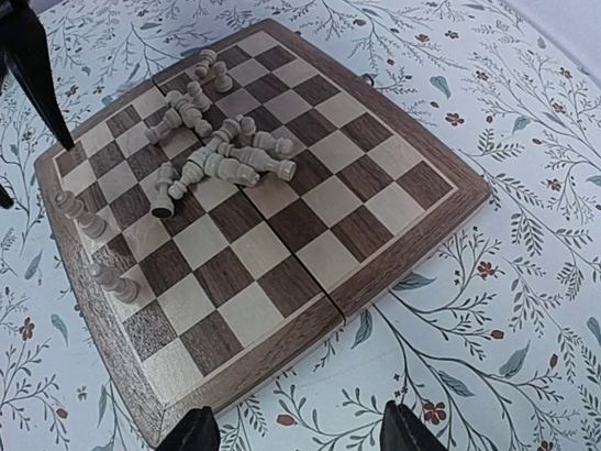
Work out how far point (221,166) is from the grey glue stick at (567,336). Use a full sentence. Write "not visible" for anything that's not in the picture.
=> not visible
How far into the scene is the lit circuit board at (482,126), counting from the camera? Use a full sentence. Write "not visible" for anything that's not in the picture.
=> not visible
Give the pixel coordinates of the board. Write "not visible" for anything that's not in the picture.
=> (301,224)
